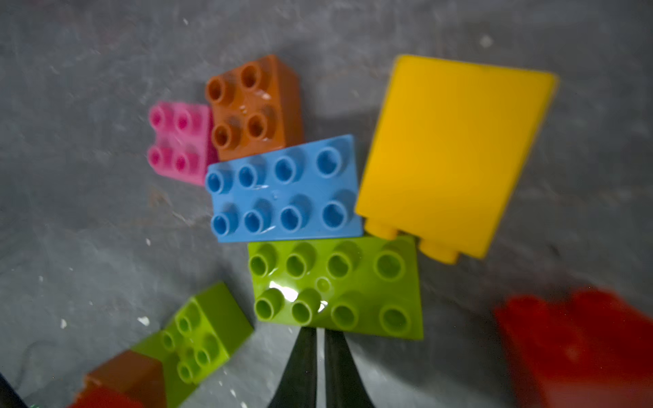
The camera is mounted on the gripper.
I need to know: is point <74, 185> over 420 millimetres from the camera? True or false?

false

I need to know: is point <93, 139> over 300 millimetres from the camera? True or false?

false

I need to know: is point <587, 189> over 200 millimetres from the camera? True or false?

false

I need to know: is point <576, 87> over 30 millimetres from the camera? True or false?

true

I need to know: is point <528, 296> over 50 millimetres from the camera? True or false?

true

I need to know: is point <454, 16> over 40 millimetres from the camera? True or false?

true

